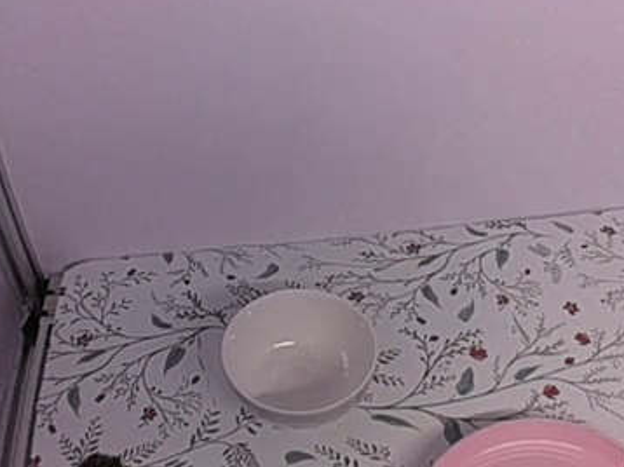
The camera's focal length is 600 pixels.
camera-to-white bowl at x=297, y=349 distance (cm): 46.9
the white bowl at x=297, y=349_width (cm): 11.5
